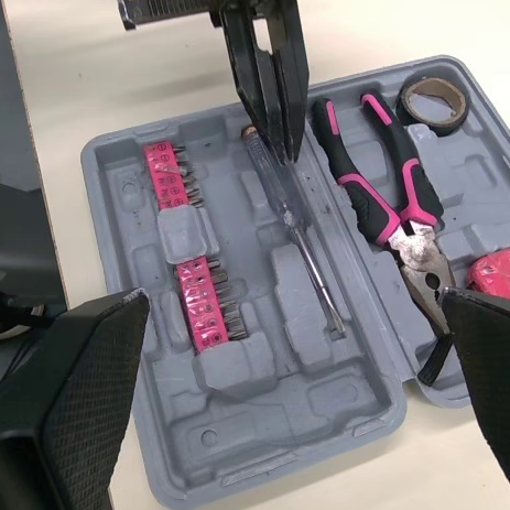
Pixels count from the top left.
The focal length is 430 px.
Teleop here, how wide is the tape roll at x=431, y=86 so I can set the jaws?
approx. 0.044 meters

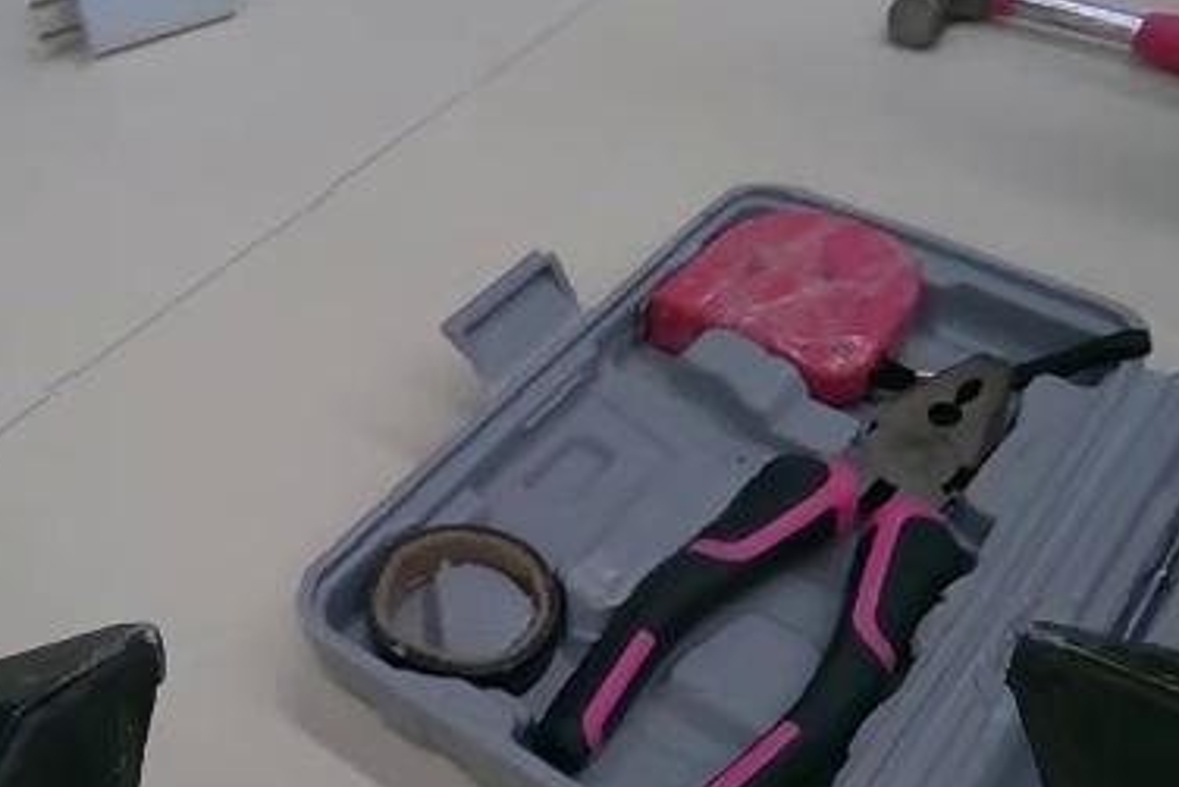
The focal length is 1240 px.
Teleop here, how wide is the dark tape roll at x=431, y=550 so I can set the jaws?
approx. 0.042 meters

